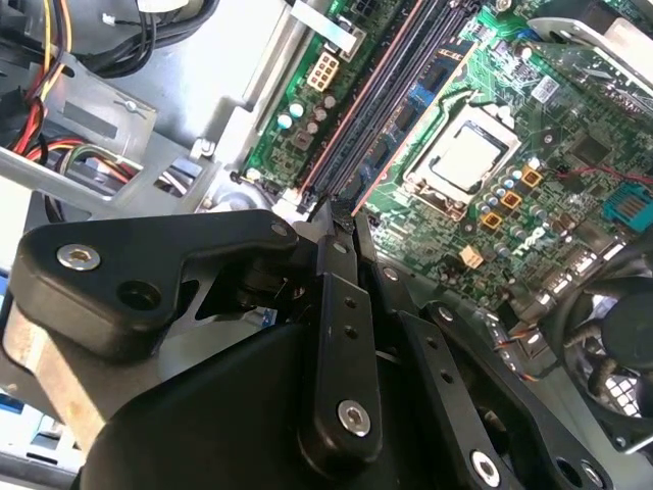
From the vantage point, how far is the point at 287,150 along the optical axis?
25.7 centimetres

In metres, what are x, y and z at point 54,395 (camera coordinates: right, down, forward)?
(-0.045, 0.025, 0.067)

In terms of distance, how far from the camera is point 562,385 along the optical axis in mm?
258

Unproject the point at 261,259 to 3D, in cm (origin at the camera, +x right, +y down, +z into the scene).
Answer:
(-1.6, 0.4, 10.4)

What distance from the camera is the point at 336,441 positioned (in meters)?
0.06

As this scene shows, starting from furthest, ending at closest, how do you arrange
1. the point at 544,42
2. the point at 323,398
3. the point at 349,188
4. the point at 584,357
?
the point at 584,357, the point at 544,42, the point at 349,188, the point at 323,398

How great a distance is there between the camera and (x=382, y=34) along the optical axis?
221 millimetres

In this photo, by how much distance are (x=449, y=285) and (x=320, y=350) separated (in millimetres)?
257

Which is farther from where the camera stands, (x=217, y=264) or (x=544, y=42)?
(x=544, y=42)

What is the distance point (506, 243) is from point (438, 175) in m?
0.08

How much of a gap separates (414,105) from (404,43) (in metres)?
0.07

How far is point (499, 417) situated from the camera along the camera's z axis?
9.2cm

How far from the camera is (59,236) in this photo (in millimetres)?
71

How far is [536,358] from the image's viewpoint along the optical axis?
281 millimetres

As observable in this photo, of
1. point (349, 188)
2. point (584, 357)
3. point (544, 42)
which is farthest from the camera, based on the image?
point (584, 357)

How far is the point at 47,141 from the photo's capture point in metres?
0.23

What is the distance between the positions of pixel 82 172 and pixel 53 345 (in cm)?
23.3

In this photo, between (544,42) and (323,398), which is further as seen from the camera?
(544,42)

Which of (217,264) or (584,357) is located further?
(584,357)

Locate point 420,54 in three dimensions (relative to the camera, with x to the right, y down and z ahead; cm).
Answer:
(5.3, -10.5, 22.3)

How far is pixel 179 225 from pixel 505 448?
88 millimetres

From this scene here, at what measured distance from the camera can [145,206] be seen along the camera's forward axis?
0.19 metres

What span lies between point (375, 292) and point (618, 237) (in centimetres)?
22.9
